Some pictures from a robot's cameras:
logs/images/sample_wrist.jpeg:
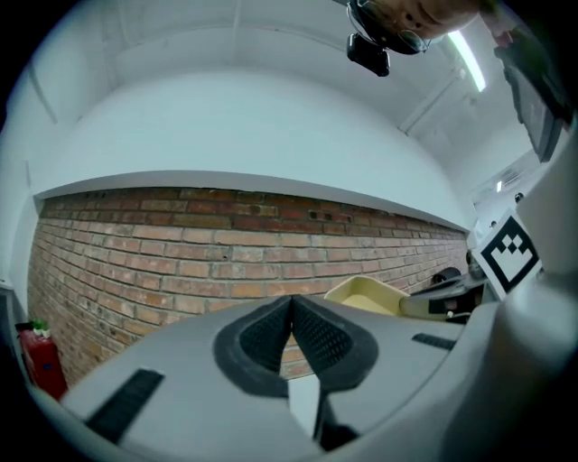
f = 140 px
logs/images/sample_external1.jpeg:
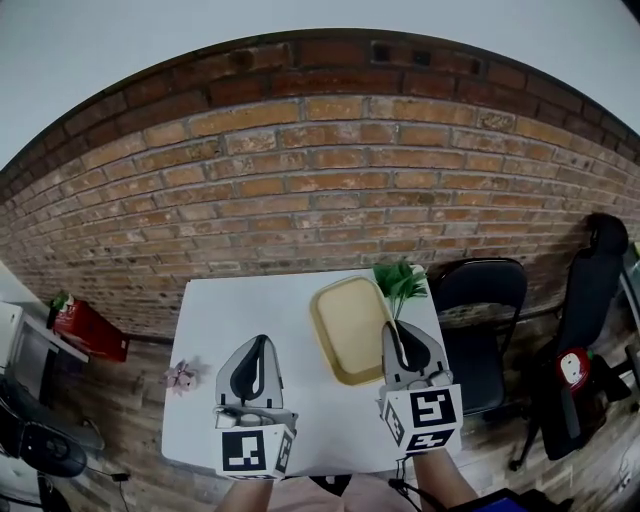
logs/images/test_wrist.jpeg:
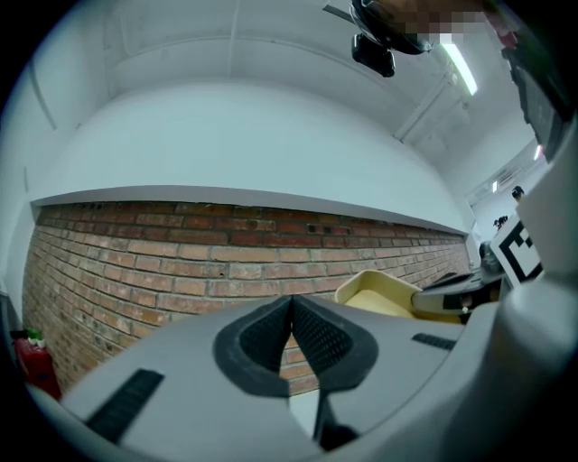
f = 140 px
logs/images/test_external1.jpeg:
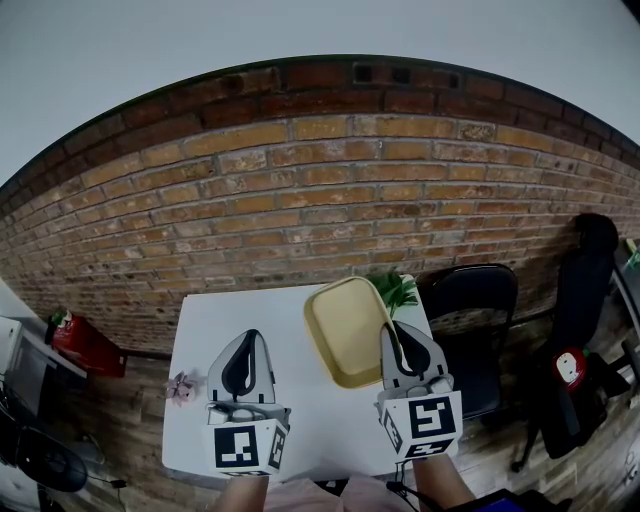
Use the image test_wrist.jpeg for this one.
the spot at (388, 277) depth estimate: 17.8 cm
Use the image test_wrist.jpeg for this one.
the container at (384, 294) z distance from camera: 18.0 cm
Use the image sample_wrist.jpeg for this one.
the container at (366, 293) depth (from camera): 20.6 cm
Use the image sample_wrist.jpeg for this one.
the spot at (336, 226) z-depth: 57.9 cm
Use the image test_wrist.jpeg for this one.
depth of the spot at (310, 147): 57.1 cm
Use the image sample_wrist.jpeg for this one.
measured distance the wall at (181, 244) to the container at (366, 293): 54.4 cm
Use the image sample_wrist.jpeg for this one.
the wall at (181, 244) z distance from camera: 39.6 cm
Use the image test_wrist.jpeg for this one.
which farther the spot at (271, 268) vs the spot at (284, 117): the spot at (284, 117)
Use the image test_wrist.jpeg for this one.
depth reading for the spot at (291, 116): 67.8 cm
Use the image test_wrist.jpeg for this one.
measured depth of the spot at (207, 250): 41.5 cm
